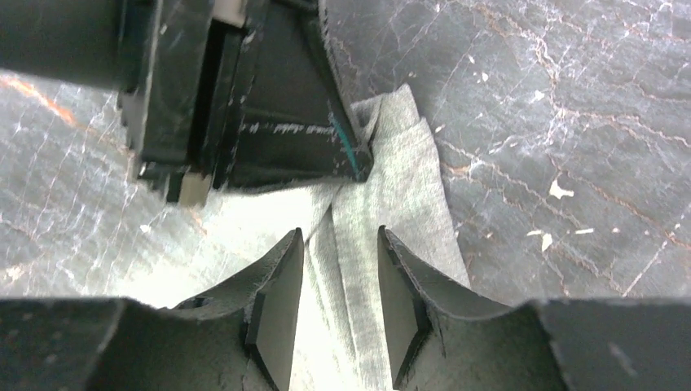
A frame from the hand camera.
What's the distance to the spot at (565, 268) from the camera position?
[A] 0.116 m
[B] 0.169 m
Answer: B
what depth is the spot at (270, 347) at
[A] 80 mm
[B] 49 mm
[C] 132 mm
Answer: A
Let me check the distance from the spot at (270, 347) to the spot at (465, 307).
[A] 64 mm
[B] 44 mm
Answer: B
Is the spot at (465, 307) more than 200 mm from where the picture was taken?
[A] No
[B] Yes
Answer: A
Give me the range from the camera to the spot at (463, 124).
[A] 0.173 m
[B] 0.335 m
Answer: A
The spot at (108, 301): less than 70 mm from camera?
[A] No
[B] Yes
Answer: B
